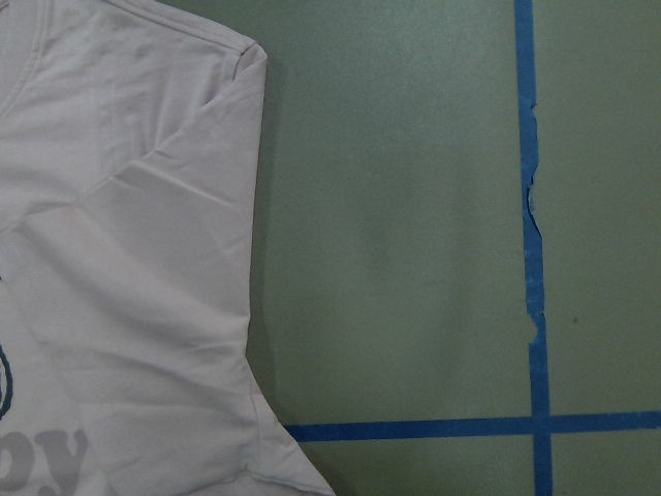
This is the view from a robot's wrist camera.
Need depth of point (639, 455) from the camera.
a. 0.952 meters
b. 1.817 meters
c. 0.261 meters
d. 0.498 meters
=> c
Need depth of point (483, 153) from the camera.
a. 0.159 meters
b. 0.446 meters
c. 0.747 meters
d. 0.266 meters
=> d
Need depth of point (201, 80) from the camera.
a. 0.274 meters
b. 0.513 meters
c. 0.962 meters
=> a
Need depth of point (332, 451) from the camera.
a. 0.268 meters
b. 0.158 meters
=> a
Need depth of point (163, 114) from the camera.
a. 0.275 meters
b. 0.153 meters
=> a
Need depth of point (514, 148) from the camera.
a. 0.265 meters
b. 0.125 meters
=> a
